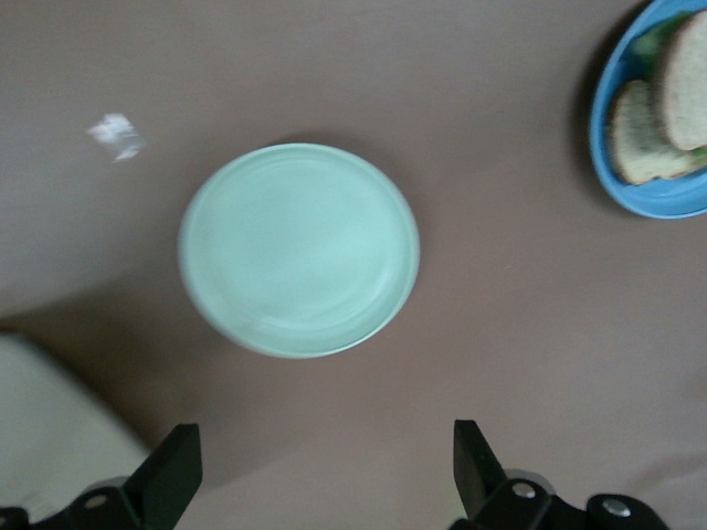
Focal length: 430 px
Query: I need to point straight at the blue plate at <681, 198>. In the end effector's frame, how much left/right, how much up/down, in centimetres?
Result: right 31 centimetres / up 11 centimetres
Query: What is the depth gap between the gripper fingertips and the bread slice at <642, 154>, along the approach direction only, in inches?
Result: 9 inches
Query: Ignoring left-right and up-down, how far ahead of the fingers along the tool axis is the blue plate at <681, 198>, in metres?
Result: 0.24 metres
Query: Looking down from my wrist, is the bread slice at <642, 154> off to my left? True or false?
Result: false
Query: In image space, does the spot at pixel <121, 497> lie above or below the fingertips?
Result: below
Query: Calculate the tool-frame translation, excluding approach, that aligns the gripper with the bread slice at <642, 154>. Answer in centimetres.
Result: right 26 centimetres / up 14 centimetres
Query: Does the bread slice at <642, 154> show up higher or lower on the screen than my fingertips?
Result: higher
